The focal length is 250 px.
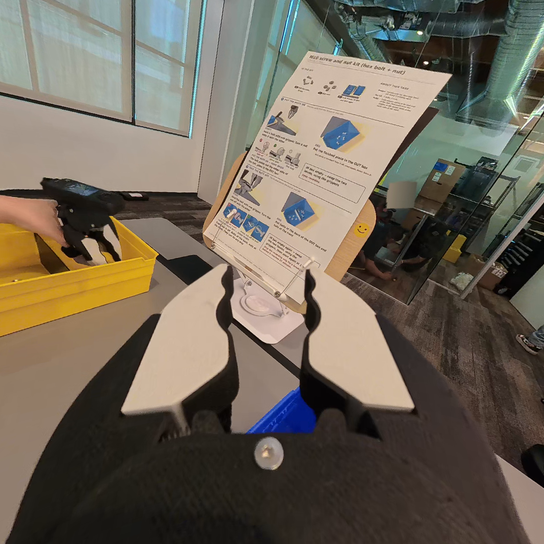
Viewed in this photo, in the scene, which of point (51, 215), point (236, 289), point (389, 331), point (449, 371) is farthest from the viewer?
point (449, 371)

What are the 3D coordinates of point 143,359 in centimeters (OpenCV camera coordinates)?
(-3.9, 2.7, 7.4)

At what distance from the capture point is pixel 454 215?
15.466 feet

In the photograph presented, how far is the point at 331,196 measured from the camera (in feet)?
1.448

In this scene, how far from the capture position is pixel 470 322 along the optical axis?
8.931 ft

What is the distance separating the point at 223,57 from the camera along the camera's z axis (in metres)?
2.966

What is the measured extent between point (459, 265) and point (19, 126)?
6.249 metres

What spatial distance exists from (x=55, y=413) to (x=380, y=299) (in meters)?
2.632

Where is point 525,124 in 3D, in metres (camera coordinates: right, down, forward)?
(4.113, -2.391, 4.118)

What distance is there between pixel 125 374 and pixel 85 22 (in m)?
3.321

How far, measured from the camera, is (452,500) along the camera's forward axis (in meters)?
0.043

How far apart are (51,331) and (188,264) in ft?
1.154

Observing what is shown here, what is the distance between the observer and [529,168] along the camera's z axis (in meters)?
3.858

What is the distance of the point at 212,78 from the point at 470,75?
4.091 metres

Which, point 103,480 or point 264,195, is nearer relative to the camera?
point 103,480

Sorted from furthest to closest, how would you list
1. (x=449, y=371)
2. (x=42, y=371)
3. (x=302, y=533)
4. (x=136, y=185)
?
(x=136, y=185) > (x=449, y=371) > (x=42, y=371) > (x=302, y=533)

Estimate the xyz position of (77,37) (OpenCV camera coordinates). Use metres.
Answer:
(-1.628, -1.952, 2.146)

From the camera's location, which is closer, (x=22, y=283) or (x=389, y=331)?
(x=389, y=331)

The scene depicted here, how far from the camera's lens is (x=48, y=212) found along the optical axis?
43.5 cm

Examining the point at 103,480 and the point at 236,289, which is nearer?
the point at 103,480

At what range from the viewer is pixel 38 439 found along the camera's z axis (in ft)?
0.954

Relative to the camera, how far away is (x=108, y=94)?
97.08 inches

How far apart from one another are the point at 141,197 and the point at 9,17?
4.859ft
